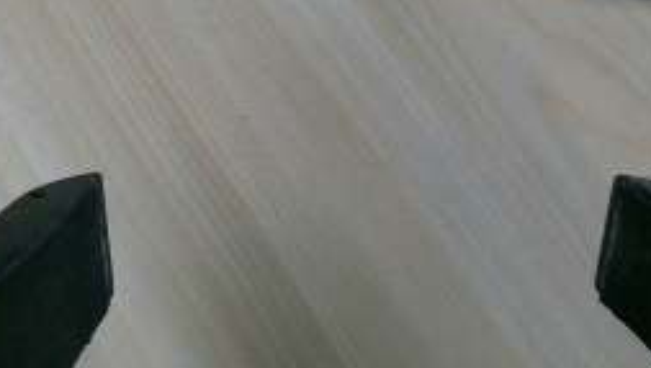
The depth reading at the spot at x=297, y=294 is 15 centimeters.
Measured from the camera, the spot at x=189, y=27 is 16 centimeters away.
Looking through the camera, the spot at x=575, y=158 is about 17 centimeters away.
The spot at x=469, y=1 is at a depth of 17 centimeters.
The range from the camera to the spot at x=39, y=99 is 15 centimeters.
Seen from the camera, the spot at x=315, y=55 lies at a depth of 16 centimeters.
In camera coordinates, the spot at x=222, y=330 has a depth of 15 centimeters.
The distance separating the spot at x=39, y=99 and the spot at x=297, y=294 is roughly 9 centimeters.
